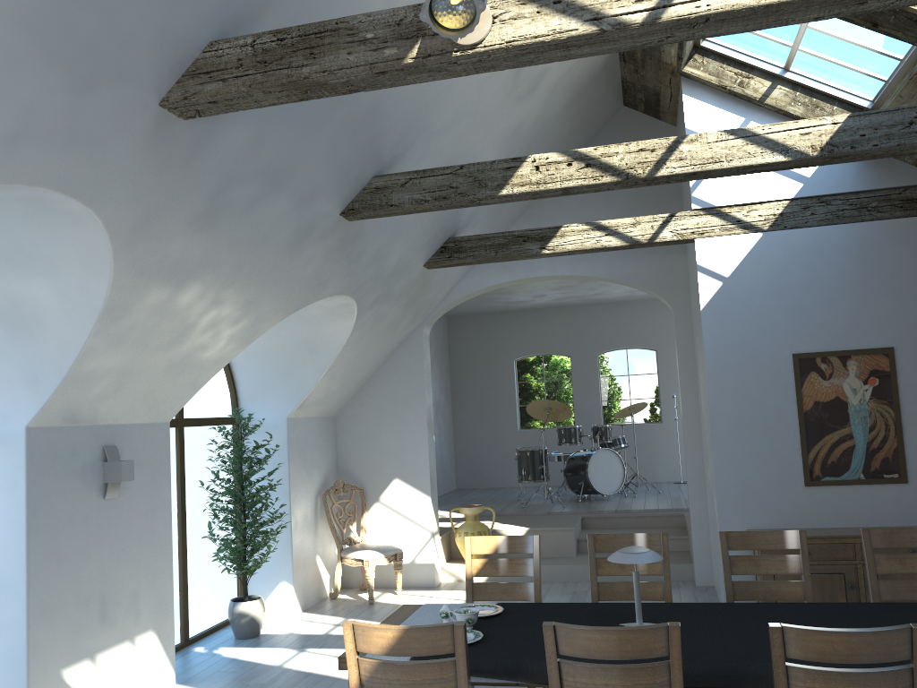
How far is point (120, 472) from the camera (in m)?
4.872
